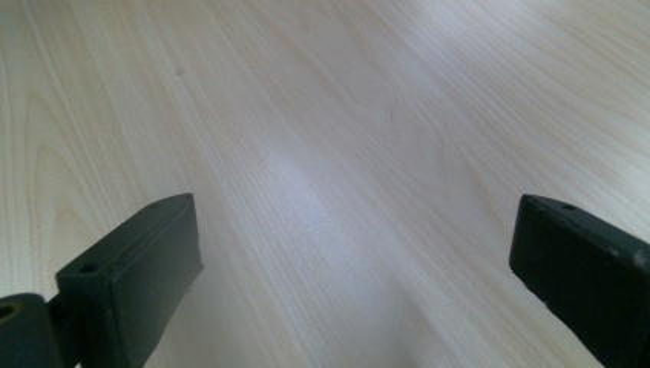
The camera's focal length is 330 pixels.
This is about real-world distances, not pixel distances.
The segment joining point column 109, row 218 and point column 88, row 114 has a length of 6.9 cm.
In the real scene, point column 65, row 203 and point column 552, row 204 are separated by 19.8 cm, point to point.
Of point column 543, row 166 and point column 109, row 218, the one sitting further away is point column 543, row 166.
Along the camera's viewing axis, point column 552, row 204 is 8.1 cm out.
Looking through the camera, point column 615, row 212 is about 17.0 cm away.
